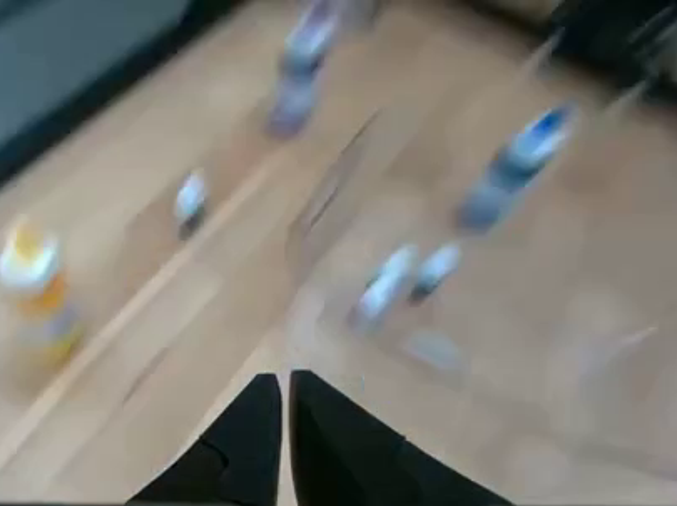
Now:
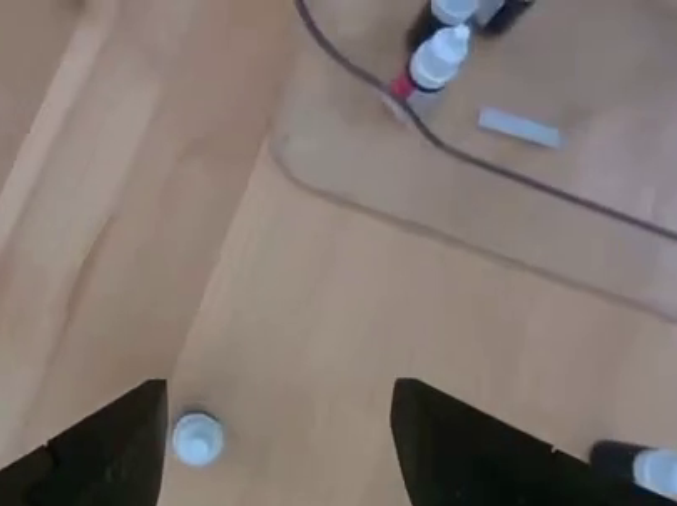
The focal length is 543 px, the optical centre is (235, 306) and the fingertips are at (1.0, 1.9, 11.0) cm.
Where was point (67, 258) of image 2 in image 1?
[138, 362]
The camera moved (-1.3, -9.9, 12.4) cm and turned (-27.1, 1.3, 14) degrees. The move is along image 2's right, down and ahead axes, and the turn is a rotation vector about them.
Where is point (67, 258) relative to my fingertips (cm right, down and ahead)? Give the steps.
In image 1: (138, 362)
Lens distortion: small
Without the rotation = (138, 362) rotated by (27.1, -1.3, -14) degrees = (104, 124)
Parallax in y = 124 - 258 = -134 px
Pixels from centre = 124 - 306 = -182 px
Depth = (focal length * move down - pixels from centre * move ahead) / parallax = (543 * (-9.9) - (-182) * 12.4) / (-134) = (-5375.7 - (-2256.8)) / (-134) = -3118.9 / (-134) = 23.3 cm
Right of the camera = (x - centre x) * depth / focal length = (67 - 235) * 23.3 / 543 = -7.2 cm
Down from the camera = (y - centre y) * depth / focal length = (258 - 306) * 23.3 / 543 = -2.1 cm
Offset = (right, down, depth) - fingertips = (-7.2, -2.1, 23.3) - (1.0, 1.9, 11.0) = (-8.2, -4.0, 12.3) cm
Is that point where the fingertips would close? no
